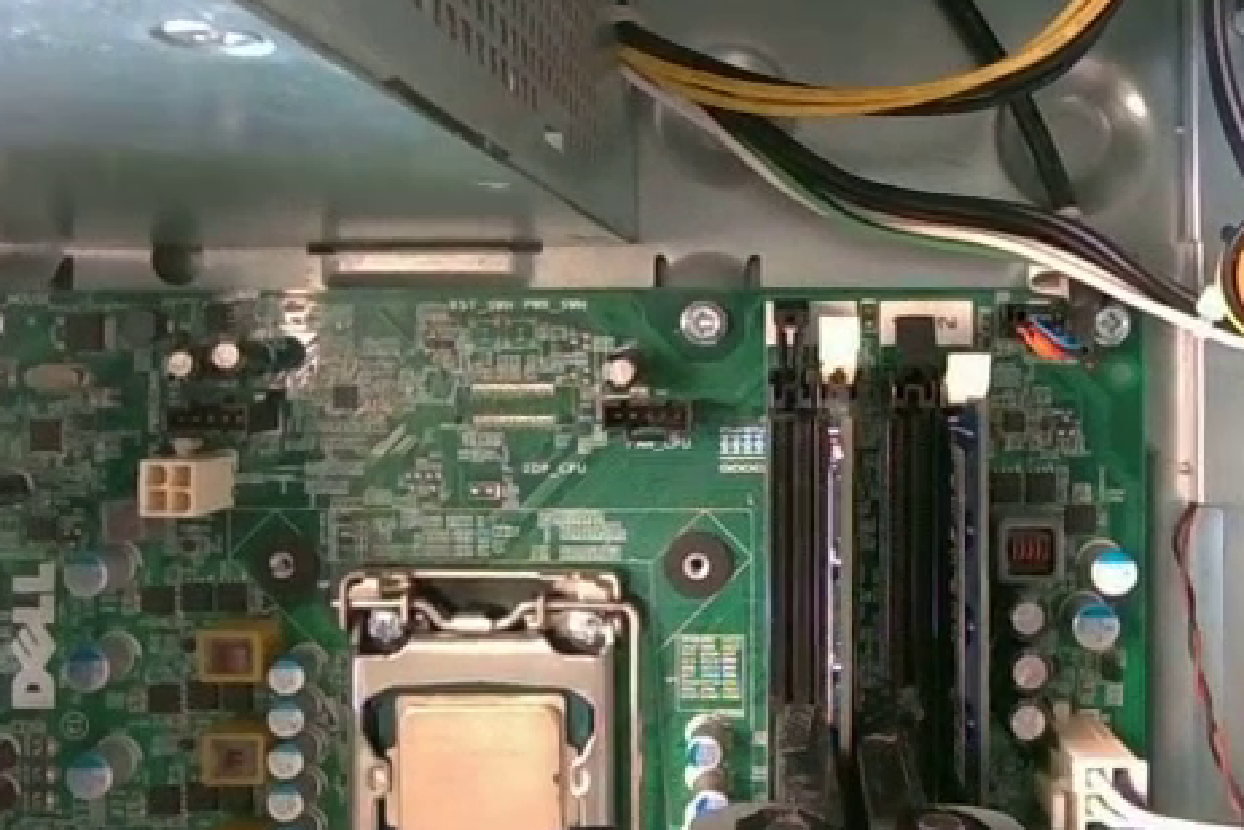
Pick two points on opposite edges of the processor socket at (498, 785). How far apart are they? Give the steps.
Physical span ≈ 3.0 cm
Edges: (393, 785), (565, 785)
Span in pixels = 565 - 393 = 172 px
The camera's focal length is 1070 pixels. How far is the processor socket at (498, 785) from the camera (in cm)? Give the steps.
Distance = focal length · physical span / span in pixels = 1070 · 3.0 / 172 = 18.7 cm
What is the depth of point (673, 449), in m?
0.191
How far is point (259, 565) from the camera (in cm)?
19.2
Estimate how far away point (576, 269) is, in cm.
19.7
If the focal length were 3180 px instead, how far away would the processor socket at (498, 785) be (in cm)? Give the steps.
Distance = focal length · physical span / span in pixels = 3180 · 3.0 / 172 = 55.5 cm
